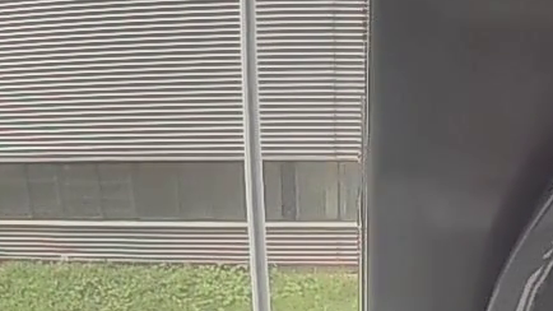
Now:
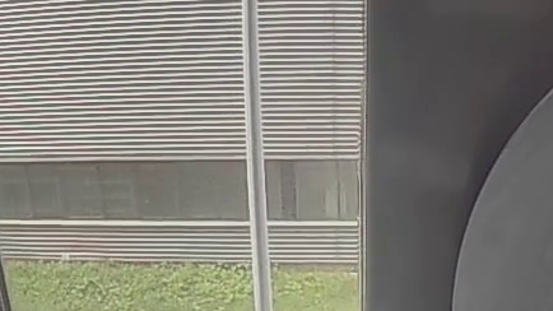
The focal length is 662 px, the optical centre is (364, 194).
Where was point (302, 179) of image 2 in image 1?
[303, 179]
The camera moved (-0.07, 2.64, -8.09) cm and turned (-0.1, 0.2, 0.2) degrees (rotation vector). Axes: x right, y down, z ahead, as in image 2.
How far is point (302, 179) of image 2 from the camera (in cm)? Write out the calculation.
In image 1: (303, 179)
Lens distortion: small
With the camera's turn undone = (303, 179) rotated by (0.1, -0.2, -0.2) degrees = (301, 178)
Shift in x = 301 - 302 = -1 px, too small to triangulate
Depth: about 112.7 cm
